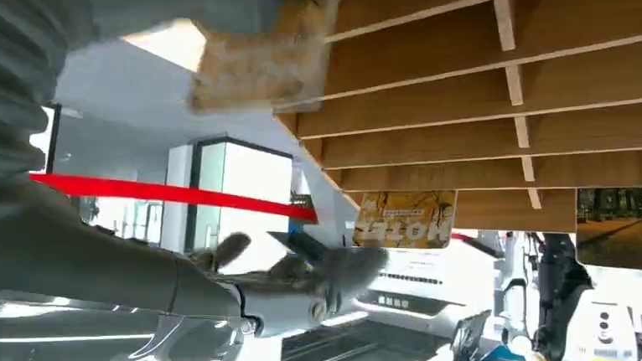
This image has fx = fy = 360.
length estimate for the card @ (403, 219) (centimetres):
5
